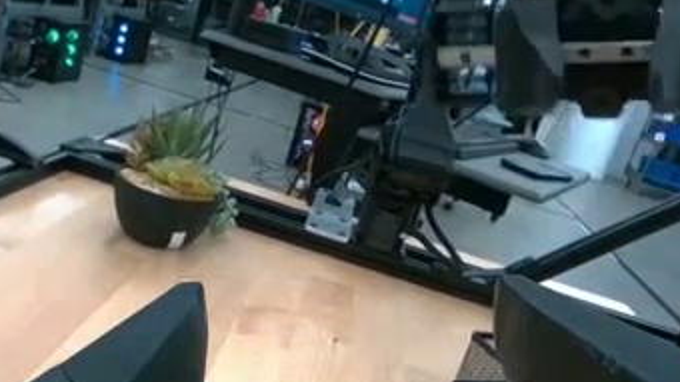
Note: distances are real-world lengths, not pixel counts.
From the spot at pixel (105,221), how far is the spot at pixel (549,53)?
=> Roughly 0.441 meters in a straight line.
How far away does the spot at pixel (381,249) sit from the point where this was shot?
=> Depth: 0.726 meters.
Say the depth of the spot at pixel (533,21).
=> 0.340 meters or so.
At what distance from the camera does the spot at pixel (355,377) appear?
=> Close to 0.486 meters.
